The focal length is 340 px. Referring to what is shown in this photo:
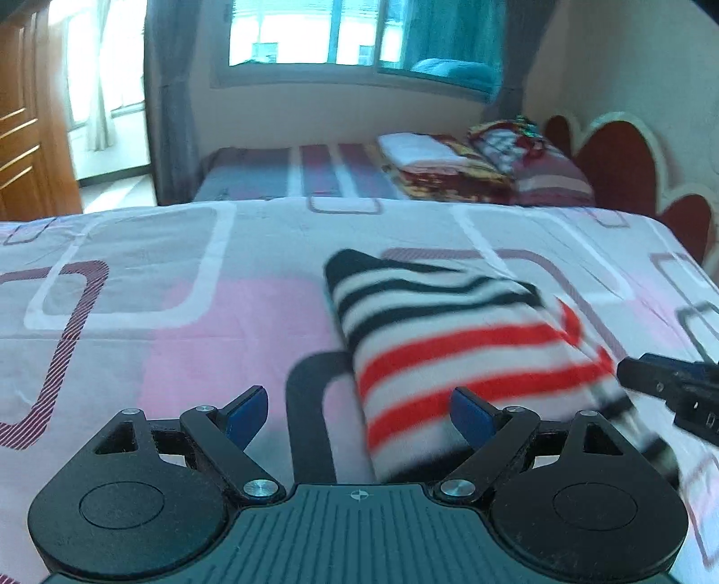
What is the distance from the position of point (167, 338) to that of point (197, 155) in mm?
1677

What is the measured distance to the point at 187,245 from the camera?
1.175ft

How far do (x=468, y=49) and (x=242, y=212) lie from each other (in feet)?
10.589

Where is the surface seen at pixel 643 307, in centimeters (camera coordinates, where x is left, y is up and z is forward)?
(-41.7, 0.4, 36.5)

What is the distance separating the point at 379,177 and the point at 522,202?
63.3cm

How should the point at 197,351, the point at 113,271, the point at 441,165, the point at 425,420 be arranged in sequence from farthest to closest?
the point at 441,165 → the point at 113,271 → the point at 197,351 → the point at 425,420

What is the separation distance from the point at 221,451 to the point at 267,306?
0.234m

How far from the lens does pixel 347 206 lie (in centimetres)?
46.3

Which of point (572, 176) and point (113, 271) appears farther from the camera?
point (572, 176)

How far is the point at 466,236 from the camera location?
0.438 m

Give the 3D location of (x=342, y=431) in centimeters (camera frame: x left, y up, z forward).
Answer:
(1.2, -8.3, 21.9)

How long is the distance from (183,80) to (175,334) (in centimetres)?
166.6

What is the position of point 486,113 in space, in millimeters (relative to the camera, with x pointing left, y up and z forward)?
(-760, 1187, 1673)

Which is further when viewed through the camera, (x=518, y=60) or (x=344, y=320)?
(x=518, y=60)

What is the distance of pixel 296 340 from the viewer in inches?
10.80

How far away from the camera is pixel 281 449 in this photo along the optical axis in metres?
0.203

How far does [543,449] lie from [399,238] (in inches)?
13.88

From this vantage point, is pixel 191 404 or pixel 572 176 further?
pixel 572 176

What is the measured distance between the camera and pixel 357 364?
0.228 meters

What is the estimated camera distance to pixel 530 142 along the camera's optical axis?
50.72 inches

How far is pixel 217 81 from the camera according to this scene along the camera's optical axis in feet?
4.345

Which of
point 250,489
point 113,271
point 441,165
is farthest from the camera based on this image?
point 441,165

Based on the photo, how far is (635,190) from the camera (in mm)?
1136
